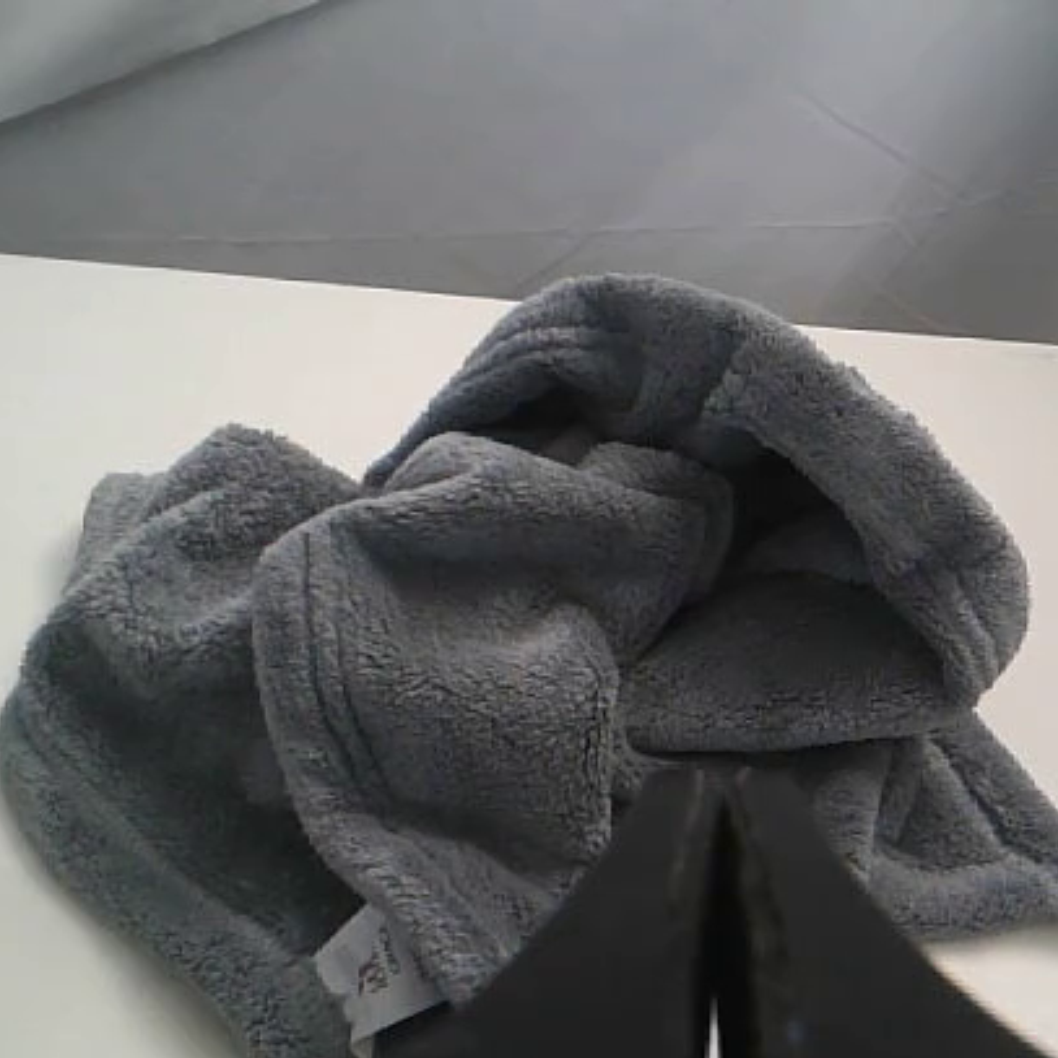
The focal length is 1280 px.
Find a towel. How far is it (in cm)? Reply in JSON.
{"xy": [315, 695], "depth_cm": 30.9}
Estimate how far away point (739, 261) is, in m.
1.132
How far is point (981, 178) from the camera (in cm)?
108.9
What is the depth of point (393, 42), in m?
1.041
